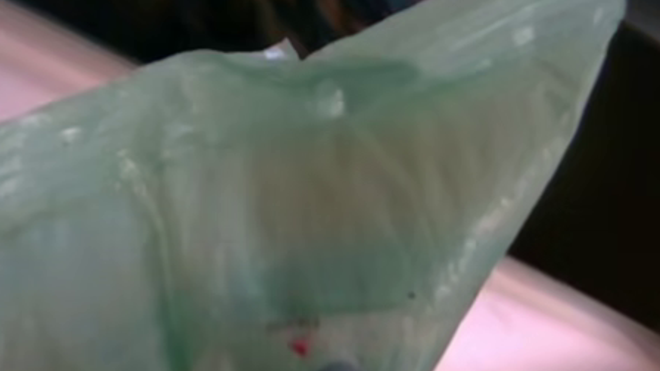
**Question:** What is the depth value of point 553,308 (cm)?
**Answer:** 75.5 cm

**Question:** What is the depth value of point 65,40 (cm)?
**Answer:** 37.0 cm

**Question:** What is the depth value of point 37,62 (cm)?
**Answer:** 36.7 cm

**Question:** What is the depth value of point 659,354 (cm)?
**Answer:** 89.8 cm

